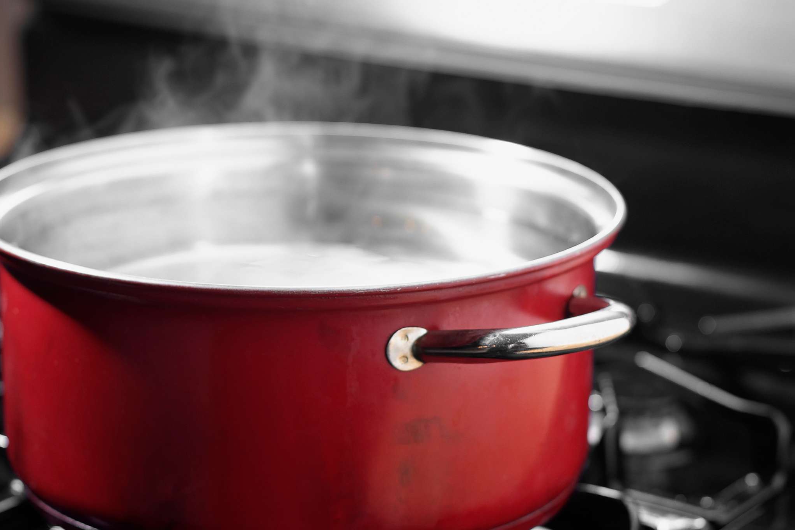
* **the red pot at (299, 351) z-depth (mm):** 566
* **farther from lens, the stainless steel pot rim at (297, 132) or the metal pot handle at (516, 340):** stainless steel pot rim
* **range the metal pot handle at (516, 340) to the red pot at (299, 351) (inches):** 2.8
